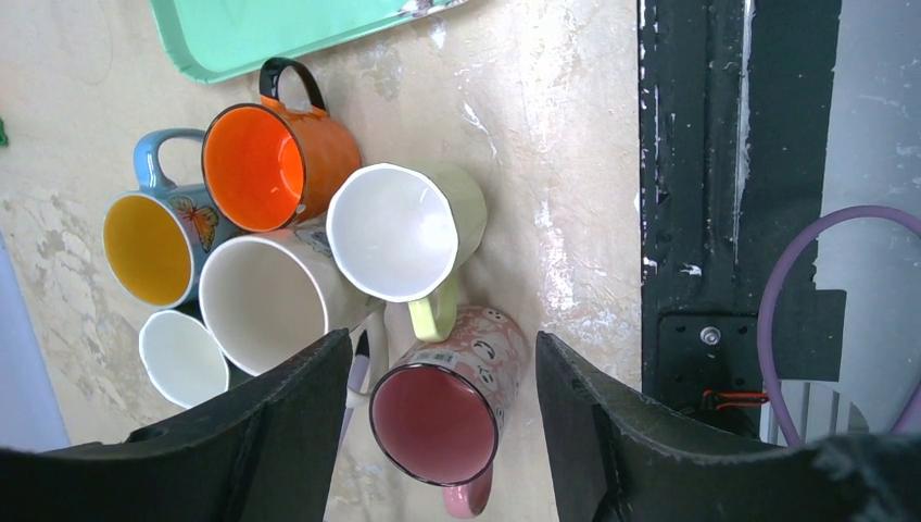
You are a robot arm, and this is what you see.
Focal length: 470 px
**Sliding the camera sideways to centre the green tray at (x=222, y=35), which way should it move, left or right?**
left

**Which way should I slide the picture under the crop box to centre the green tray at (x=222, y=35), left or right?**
right

